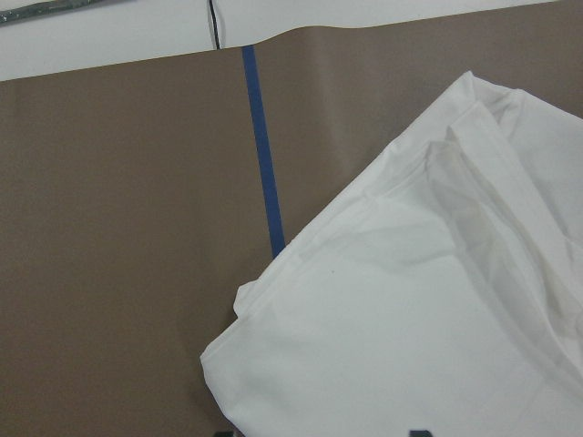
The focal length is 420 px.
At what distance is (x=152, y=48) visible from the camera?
0.366 m

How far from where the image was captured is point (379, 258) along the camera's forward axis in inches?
11.80

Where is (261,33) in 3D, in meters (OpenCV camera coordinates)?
(-0.026, -0.165, 0.371)

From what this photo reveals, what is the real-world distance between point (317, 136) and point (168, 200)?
122mm

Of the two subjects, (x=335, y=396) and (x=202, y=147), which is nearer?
(x=335, y=396)

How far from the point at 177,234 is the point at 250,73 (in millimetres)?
143

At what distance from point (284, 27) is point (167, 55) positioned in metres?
0.105

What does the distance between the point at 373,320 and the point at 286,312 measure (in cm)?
5.9

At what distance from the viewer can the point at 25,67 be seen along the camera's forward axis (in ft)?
1.188

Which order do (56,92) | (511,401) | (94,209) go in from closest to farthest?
(511,401) < (94,209) < (56,92)

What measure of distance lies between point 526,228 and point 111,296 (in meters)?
0.297

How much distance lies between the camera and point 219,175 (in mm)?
319

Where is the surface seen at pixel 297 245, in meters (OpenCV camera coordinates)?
(0.004, 0.017, 0.300)

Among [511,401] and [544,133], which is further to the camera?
[544,133]

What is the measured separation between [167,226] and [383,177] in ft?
0.535

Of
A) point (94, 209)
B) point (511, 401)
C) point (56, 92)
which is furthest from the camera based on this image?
point (56, 92)

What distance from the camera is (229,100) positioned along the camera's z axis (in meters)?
0.336

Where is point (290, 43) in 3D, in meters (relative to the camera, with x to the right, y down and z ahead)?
(-0.002, -0.146, 0.348)

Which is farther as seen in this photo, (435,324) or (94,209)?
(94,209)

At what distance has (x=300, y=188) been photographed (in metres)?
0.315

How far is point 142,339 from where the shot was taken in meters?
0.287

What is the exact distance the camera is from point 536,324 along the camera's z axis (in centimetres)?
28.5

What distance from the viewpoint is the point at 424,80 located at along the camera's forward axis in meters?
0.341
